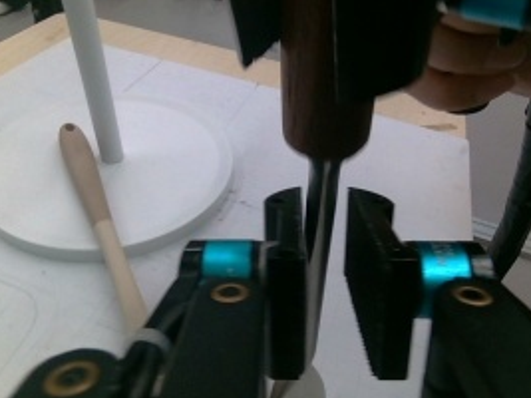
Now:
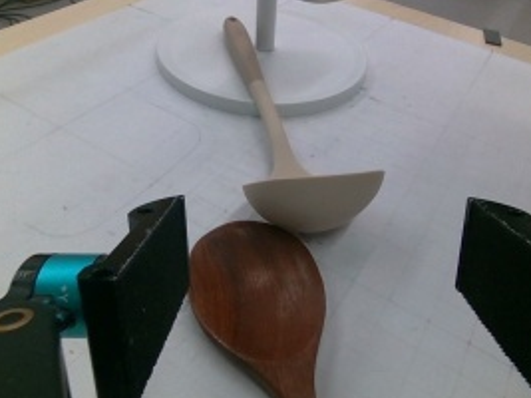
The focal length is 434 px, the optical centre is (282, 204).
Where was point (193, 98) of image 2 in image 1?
[25, 250]
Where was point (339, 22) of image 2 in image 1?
[199, 100]
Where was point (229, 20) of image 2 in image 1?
[66, 129]
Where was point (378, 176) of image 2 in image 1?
hidden
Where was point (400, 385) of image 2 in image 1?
out of view
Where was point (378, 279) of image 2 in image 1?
out of view
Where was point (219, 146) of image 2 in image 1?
[62, 320]
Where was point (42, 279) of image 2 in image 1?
on the gripper
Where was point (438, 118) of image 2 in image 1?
hidden
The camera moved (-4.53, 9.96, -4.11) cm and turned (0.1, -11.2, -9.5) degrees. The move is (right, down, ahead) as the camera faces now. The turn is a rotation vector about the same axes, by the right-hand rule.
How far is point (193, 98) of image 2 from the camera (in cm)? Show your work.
Same point in image 1: (25, 250)
Lens distortion: small
Without the rotation = (25, 250) rotated by (-0.1, 11.2, 9.5) degrees = (125, 214)
Parallax in y = 214 - 98 = 116 px
Pixels from centre = 214 - 204 = 10 px
Depth = (focal length * move down - pixels from centre * move ahead) / parallax = (434 * 9.96 - 10 * (-4.11)) / 116 = (4322.64 - (-41.1)) / 116 = 4363.74 / 116 = 37.6 cm
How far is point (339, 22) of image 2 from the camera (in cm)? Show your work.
Same point in image 1: (199, 100)
Lens distortion: small
Without the rotation = (199, 100) rotated by (-0.1, 11.2, 9.5) degrees = (302, 97)
Parallax in y = 97 - 22 = 75 px
Pixels from centre = 97 - 204 = -107 px
Depth = (focal length * move down - pixels from centre * move ahead) / parallax = (434 * 9.96 - (-107) * (-4.11)) / 75 = (4322.64 - 439.77) / 75 = 3882.87 / 75 = 51.8 cm
